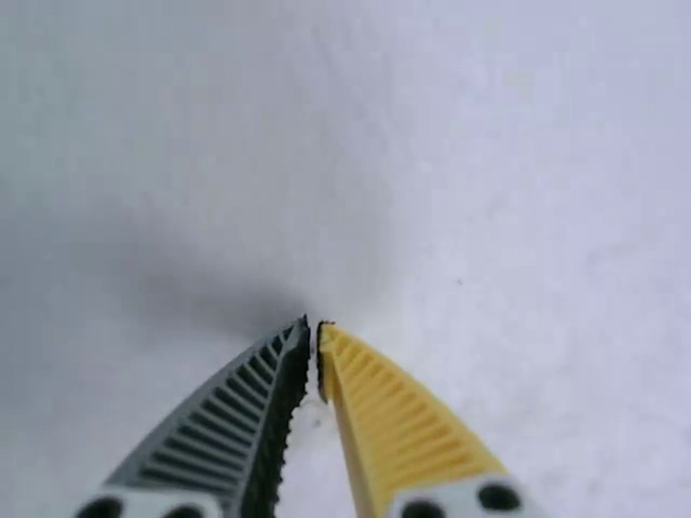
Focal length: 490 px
| the spot at (205, 83) z-depth (millimetres) | 119 |
| the spot at (579, 489) z distance from camera (millimetres) | 148 |
| the spot at (205, 83) → the spot at (135, 91) length (millimetres) | 16 |
| the spot at (135, 91) z distance from camera (millimetres) | 117 |
| the spot at (21, 85) camera range (millimetres) | 113 |
| depth to the spot at (647, 214) (millimetres) | 149 |
| real distance the spot at (647, 214) to the spot at (531, 240) (millimetres) | 40 |
